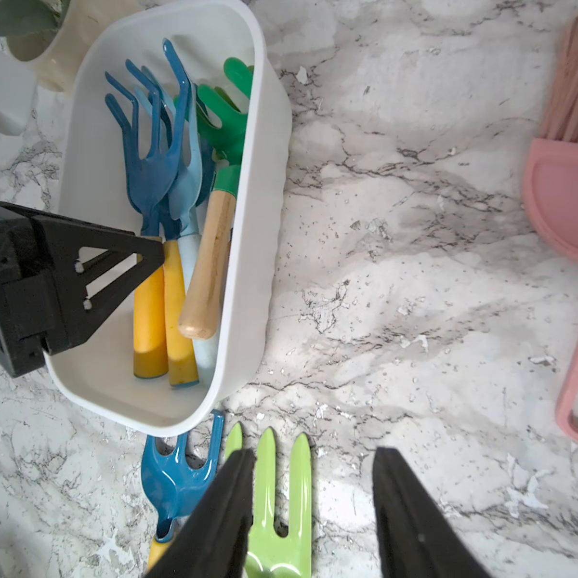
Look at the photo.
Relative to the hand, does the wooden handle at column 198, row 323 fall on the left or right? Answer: Left
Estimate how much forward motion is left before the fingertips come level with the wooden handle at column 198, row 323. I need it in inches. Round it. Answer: 4 inches
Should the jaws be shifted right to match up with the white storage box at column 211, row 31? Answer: No
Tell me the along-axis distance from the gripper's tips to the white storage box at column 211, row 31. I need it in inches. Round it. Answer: 8 inches
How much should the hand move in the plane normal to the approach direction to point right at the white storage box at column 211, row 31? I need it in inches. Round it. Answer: 2 inches left, 5 inches up
